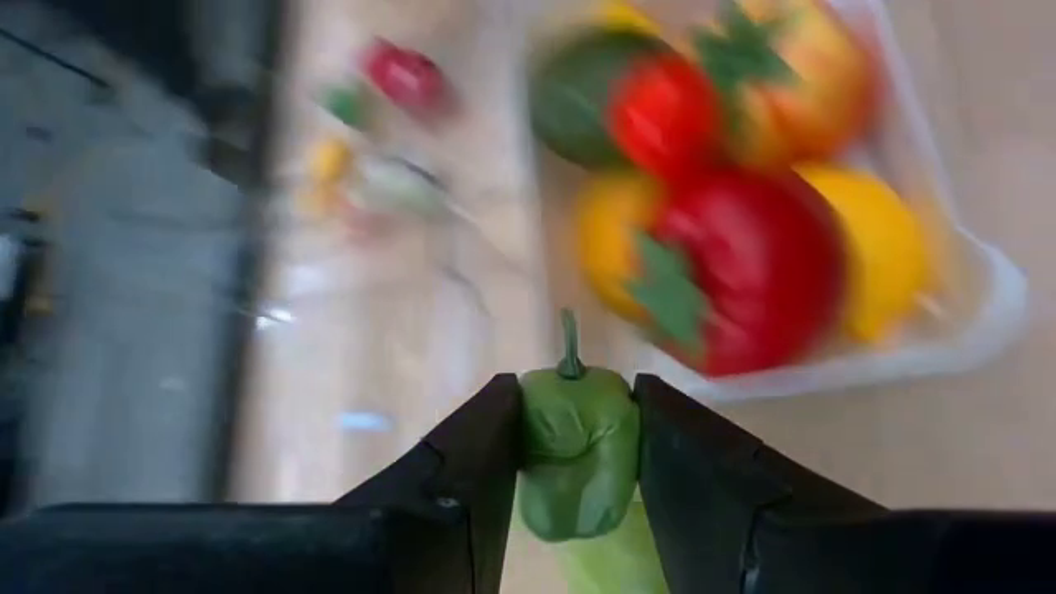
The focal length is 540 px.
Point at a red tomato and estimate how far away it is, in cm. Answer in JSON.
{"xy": [665, 124], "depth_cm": 15.2}
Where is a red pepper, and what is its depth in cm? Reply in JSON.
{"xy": [738, 287], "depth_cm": 14.7}
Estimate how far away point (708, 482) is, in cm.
7.0
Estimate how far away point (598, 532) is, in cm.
9.9
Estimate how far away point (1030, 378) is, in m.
0.189
